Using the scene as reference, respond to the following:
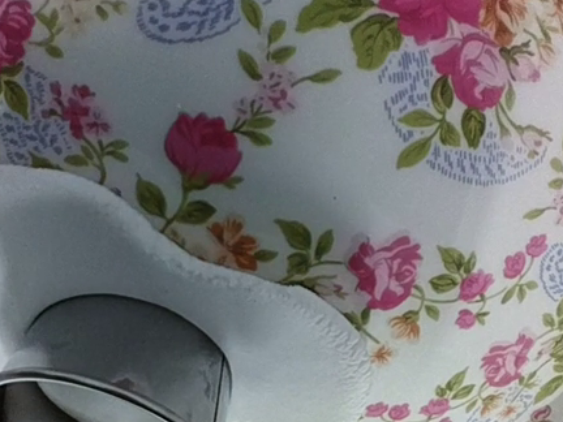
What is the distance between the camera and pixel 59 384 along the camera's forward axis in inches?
3.71

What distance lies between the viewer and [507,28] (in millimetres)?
82

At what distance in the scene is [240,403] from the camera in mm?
103

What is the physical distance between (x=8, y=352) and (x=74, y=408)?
23 millimetres

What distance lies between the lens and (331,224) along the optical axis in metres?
0.097

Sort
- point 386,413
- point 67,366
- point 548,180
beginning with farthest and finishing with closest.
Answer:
point 386,413 → point 548,180 → point 67,366

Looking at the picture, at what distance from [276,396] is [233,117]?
6.5 centimetres

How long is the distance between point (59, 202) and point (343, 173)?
57 mm

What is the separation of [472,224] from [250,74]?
0.195 ft

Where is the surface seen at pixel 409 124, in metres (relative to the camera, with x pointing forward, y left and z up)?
(0.089, -0.027, 0.018)

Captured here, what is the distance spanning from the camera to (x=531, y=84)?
86 mm

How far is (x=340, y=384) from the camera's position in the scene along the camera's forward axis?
0.097 m

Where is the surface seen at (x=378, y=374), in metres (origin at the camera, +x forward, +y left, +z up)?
(0.114, -0.027, -0.044)

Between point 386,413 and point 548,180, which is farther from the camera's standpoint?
point 386,413

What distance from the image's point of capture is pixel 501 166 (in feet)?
0.305

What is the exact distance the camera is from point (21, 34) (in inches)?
3.11

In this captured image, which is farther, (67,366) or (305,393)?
(305,393)

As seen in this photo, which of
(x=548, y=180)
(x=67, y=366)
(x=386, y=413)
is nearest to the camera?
(x=67, y=366)

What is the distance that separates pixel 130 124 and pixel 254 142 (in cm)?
2.6

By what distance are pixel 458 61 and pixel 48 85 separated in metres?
0.085

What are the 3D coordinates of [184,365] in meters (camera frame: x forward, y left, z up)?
(0.086, 0.019, -0.031)

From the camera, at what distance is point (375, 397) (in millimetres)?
117
